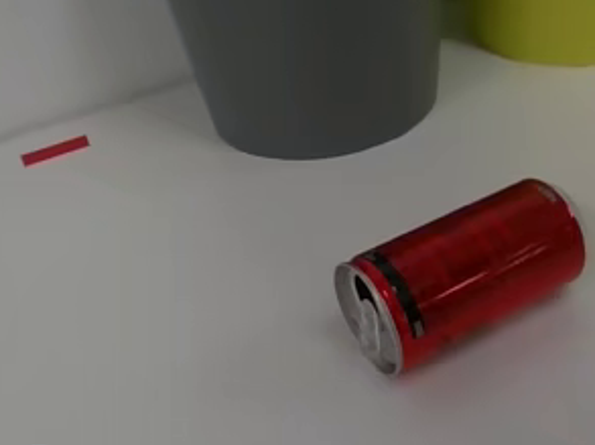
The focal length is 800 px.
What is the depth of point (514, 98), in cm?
52.5
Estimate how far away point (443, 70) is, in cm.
56.8
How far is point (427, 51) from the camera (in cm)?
49.2
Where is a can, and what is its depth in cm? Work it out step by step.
Location: (466, 269)
Opposite edges: (351, 328), (577, 223)
Span in pixels = √((577 - 351)² + (328 - 223)²) = 249 px
Actual span ≈ 10.8 cm
Distance from the camera = focal length × actual span / span in pixels = 800 × 10.8 / 249 = 34.7 cm
